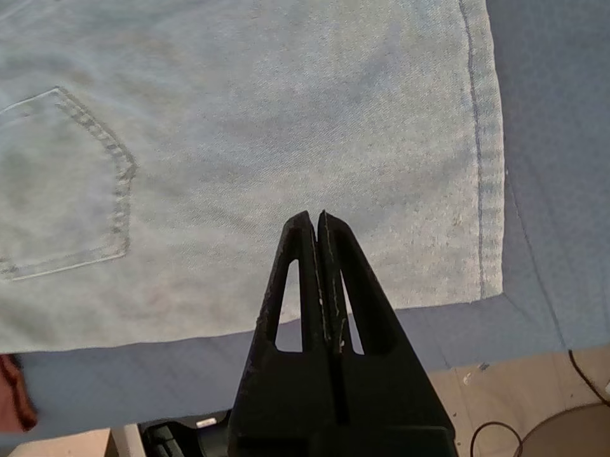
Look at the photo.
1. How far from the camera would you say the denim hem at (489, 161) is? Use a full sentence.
As far as I can tell, the denim hem at (489, 161) is 28.0 cm from the camera.
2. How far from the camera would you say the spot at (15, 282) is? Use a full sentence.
As far as I can tell, the spot at (15, 282) is 34.4 cm from the camera.
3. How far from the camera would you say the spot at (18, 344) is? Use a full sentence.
As far as I can tell, the spot at (18, 344) is 36.4 cm from the camera.
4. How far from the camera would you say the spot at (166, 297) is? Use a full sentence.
As far as I can tell, the spot at (166, 297) is 33.0 cm from the camera.
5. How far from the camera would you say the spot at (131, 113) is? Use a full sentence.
As far as I can tell, the spot at (131, 113) is 28.8 cm from the camera.
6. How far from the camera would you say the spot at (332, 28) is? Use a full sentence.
As far as I can tell, the spot at (332, 28) is 26.8 cm from the camera.
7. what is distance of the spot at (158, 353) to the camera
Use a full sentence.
Along the camera's viewing axis, the spot at (158, 353) is 36.1 cm out.
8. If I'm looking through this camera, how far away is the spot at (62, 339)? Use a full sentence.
The picture puts the spot at (62, 339) at a depth of 35.7 cm.
